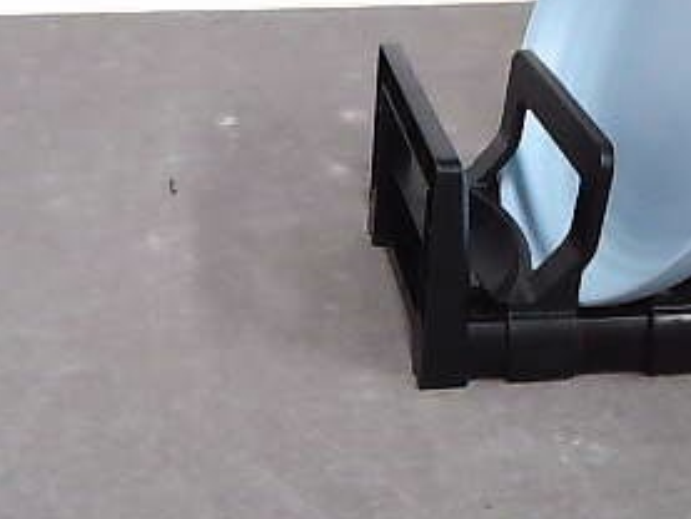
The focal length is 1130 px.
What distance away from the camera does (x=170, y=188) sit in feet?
1.633

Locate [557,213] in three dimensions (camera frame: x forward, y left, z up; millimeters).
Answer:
(433, -79, 17)

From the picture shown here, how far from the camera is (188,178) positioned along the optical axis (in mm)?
509

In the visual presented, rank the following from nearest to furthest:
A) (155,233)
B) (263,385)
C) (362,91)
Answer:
(263,385) → (155,233) → (362,91)

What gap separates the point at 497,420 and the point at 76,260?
18.0 centimetres

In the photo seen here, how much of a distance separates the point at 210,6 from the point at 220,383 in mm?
431

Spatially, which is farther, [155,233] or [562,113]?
[155,233]

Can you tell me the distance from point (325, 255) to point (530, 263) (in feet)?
0.279

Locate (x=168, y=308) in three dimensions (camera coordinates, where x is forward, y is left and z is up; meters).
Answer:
(0.407, 0.064, -0.017)

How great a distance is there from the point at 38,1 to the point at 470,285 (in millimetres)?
453

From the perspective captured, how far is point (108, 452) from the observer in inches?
13.02

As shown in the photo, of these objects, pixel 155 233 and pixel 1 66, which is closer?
pixel 155 233

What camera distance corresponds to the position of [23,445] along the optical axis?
33.3cm

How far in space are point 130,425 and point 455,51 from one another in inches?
15.25

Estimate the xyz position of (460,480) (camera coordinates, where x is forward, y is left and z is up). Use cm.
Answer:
(32.7, -3.4, -6.4)

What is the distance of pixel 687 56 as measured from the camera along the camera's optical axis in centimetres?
40.3

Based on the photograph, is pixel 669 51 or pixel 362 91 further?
pixel 362 91

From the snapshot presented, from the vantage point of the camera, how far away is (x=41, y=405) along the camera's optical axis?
35.0cm

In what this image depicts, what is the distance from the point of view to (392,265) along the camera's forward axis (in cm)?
44.4

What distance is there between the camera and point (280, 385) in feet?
1.200

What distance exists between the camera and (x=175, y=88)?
24.05 inches

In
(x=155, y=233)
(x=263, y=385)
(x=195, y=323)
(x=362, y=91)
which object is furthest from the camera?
(x=362, y=91)

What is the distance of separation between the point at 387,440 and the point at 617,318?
8.8 cm
